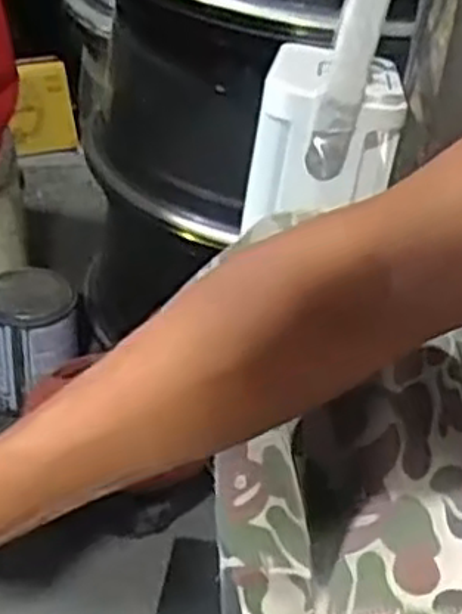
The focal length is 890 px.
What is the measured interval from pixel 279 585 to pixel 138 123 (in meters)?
0.555

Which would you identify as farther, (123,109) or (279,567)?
(123,109)

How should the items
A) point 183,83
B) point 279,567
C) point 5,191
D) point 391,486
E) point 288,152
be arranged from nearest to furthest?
point 391,486, point 279,567, point 288,152, point 183,83, point 5,191

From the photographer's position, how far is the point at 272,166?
629 millimetres

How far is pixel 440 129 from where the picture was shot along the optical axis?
65.4cm

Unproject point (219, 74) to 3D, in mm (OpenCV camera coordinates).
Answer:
(-11, -226, 889)

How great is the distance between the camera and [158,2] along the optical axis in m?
0.848

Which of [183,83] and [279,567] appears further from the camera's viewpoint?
[183,83]

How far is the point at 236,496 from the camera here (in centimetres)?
54.4

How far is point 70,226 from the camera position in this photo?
57.22 inches

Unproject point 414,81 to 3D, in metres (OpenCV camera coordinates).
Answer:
(0.137, -0.167, 0.673)

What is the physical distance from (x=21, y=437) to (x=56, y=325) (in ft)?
1.885

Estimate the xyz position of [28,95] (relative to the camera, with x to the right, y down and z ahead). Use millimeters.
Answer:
(-334, -348, 1512)

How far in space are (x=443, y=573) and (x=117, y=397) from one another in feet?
0.556

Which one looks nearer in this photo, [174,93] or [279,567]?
[279,567]

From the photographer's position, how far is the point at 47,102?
154.3 centimetres

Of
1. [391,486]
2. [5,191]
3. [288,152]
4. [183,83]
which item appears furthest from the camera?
[5,191]

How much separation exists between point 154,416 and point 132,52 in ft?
1.949

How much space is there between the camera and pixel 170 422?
403 mm

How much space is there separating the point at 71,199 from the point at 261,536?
1.031 meters

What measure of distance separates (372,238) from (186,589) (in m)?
0.579

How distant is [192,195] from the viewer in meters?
0.942

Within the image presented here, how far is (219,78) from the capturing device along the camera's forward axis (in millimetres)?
891
